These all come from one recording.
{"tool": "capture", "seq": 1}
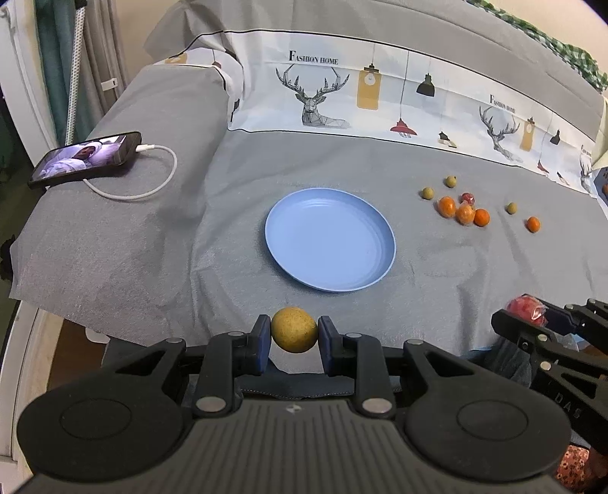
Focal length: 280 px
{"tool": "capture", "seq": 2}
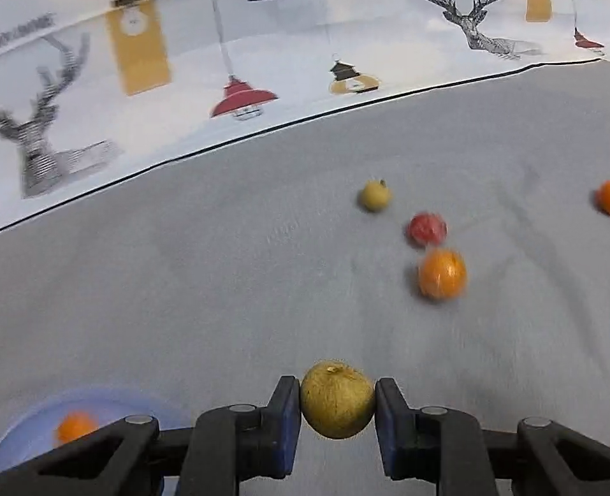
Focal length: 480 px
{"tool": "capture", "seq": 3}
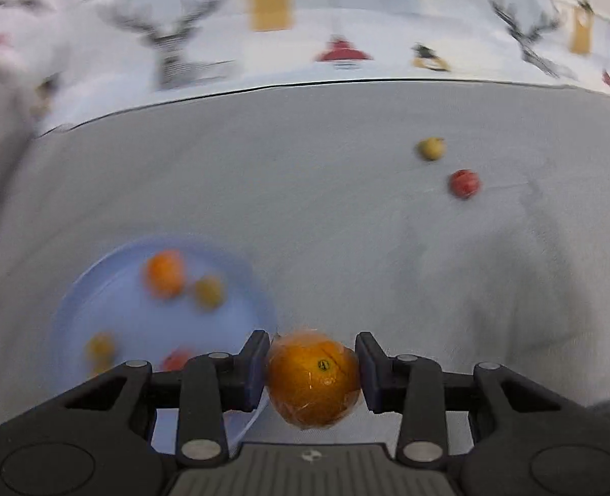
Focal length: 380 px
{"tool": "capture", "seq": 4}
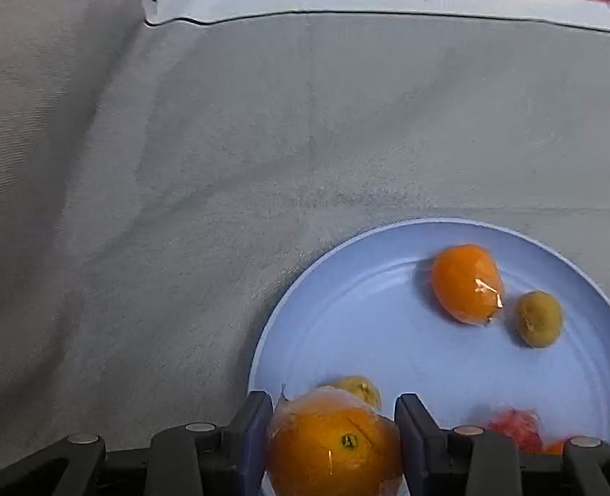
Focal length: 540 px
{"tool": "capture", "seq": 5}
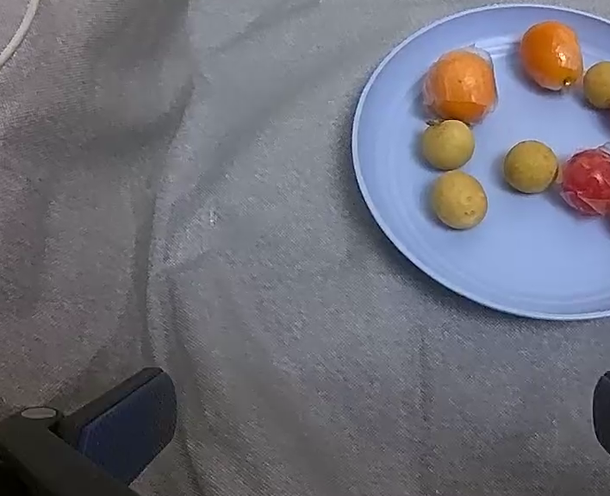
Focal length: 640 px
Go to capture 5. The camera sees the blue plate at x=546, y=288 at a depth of 11.2 inches.
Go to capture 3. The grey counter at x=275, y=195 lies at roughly 14.9 inches from the camera.
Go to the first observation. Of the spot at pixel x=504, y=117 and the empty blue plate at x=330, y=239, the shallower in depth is the empty blue plate at x=330, y=239.
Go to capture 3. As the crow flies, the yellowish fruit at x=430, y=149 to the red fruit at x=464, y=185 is 2.3 inches.
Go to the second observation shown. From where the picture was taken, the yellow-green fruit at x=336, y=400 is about 5.0 inches away.
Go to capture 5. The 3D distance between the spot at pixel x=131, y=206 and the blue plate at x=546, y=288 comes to 8.1 inches.
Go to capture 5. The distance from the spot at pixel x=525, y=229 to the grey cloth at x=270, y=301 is 5.1 inches.
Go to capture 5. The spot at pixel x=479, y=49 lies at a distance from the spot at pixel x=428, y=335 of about 6.8 inches.
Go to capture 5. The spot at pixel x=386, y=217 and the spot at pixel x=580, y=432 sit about 5.3 inches from each other.
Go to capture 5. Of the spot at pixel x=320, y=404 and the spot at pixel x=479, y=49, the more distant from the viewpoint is the spot at pixel x=479, y=49.
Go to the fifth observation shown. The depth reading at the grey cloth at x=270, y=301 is 12.2 inches.
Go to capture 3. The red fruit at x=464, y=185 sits 14.7 inches from the camera.
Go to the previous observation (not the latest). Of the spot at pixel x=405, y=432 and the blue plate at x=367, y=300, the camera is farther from the blue plate at x=367, y=300.
